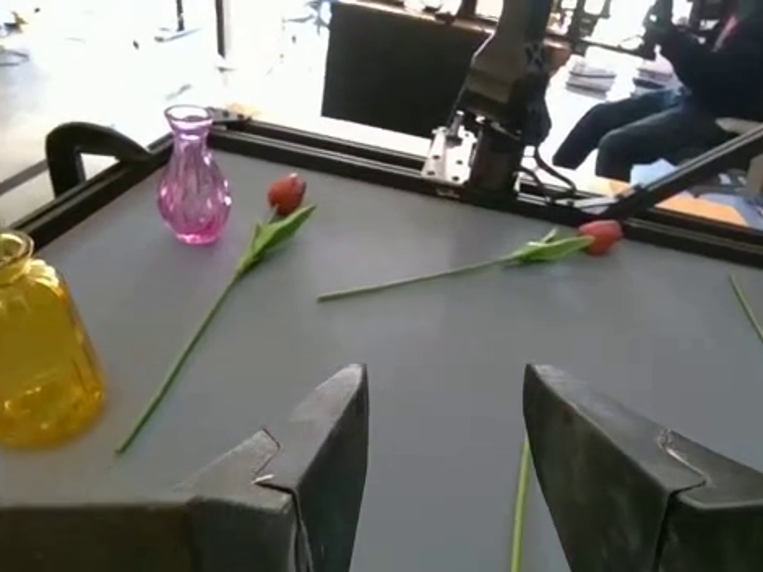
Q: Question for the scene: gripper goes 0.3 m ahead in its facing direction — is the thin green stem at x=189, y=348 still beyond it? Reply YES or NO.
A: NO
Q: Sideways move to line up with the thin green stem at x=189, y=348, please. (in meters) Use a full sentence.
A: Centering the tool tip on the thin green stem at x=189, y=348 calls for a sideways translation of 0.155 m to the left.
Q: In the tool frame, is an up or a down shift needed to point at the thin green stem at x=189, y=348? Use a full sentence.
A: In the tool frame, the vertical direction toward the thin green stem at x=189, y=348 is down.
